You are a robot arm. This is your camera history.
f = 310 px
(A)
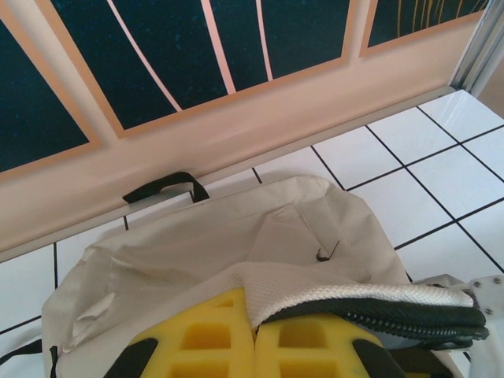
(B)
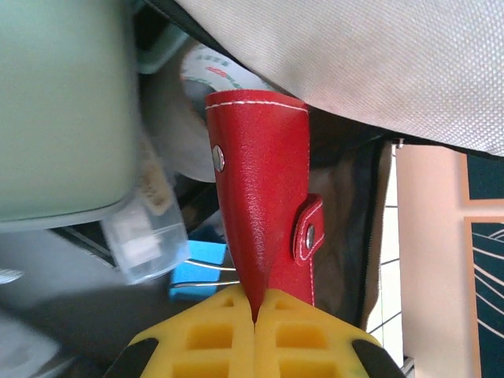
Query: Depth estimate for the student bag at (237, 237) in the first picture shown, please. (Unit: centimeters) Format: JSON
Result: {"result_cm": 40.9}
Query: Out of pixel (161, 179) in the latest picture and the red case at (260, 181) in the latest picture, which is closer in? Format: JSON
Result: {"result": "red case at (260, 181) in the latest picture"}
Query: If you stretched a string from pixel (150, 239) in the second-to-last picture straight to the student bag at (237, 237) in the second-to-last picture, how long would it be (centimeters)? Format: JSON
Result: {"result_cm": 11.6}
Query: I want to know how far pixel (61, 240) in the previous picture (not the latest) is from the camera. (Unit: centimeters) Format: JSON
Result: {"result_cm": 43.4}
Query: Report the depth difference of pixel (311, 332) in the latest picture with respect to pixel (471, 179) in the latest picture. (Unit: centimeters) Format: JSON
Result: {"result_cm": -50.4}
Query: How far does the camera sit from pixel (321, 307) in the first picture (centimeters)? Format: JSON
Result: {"result_cm": 7.0}
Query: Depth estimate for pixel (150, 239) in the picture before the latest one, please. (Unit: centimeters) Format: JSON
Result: {"result_cm": 41.4}
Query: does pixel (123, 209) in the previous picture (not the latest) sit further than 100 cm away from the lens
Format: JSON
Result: {"result": false}
